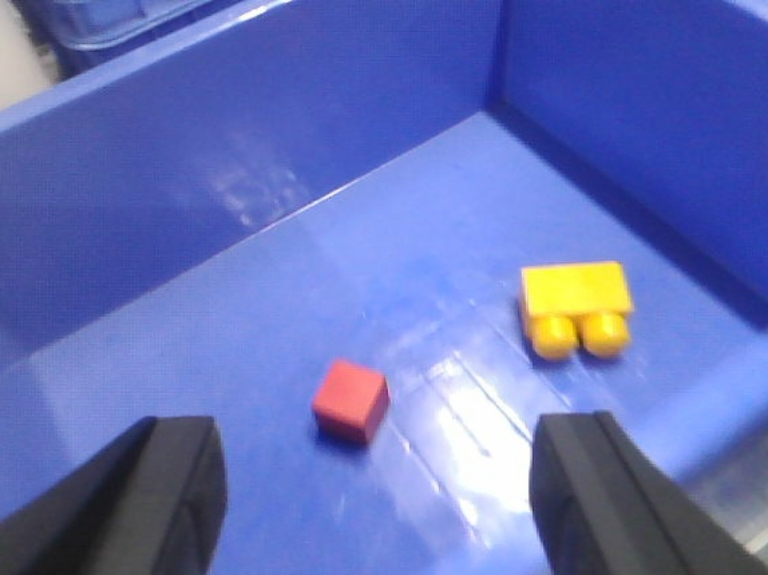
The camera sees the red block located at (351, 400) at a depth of 38 centimetres.
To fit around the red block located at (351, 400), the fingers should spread 4 centimetres.
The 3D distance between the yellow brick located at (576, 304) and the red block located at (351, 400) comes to 15 centimetres.
